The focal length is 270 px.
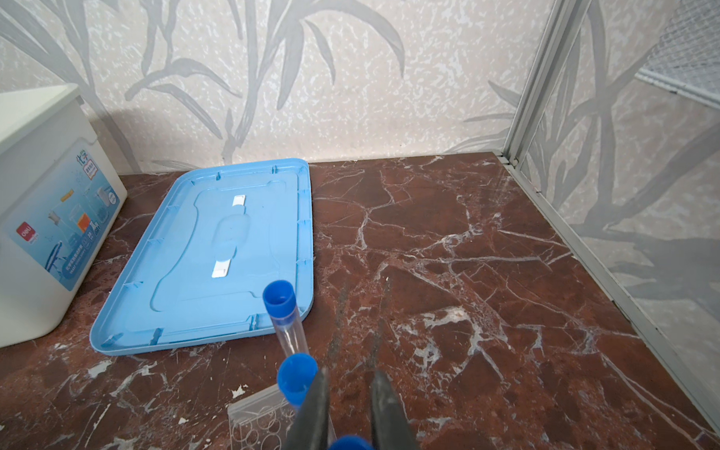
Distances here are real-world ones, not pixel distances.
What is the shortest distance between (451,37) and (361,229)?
1.127 feet

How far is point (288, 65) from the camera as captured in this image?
1.540ft

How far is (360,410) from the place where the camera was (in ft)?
0.78

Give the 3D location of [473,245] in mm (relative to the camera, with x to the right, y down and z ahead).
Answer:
(155, 27, 375)

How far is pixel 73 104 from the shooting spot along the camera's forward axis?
0.36m

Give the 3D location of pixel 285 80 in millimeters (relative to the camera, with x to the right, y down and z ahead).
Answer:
(-137, -246, 484)

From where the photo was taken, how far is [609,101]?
395mm

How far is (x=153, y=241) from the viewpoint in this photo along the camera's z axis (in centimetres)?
37.6

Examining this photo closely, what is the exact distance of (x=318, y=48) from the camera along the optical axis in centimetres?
45.8

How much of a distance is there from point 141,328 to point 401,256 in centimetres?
32.0

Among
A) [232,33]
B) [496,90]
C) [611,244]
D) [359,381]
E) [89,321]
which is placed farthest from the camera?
[496,90]

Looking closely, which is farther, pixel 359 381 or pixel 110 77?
pixel 110 77

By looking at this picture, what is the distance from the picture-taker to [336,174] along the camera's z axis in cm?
50.7

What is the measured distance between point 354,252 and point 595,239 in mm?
367

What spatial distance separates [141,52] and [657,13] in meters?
0.73

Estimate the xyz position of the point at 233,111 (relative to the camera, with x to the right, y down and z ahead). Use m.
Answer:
(-0.246, -0.206, 0.509)

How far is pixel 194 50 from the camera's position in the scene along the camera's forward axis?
0.44 m

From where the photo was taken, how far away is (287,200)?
0.44m

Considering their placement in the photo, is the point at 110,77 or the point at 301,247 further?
the point at 110,77

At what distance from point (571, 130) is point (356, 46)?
379mm

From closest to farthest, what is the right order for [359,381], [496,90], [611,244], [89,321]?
1. [359,381]
2. [89,321]
3. [611,244]
4. [496,90]

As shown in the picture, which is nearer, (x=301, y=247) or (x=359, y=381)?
(x=359, y=381)

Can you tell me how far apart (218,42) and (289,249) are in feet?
1.17
